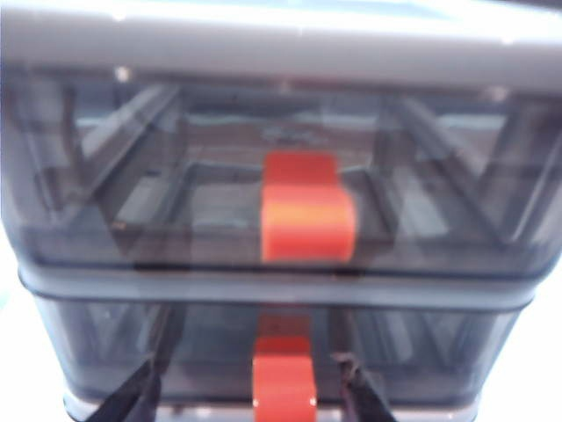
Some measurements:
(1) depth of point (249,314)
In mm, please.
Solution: 107 millimetres.
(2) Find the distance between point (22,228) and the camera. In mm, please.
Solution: 91 millimetres.
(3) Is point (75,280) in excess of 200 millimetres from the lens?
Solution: No.
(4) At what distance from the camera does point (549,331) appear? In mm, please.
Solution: 233 millimetres.
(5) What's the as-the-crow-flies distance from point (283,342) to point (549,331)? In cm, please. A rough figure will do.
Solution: 20 centimetres.
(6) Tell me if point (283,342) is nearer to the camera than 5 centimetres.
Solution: No.
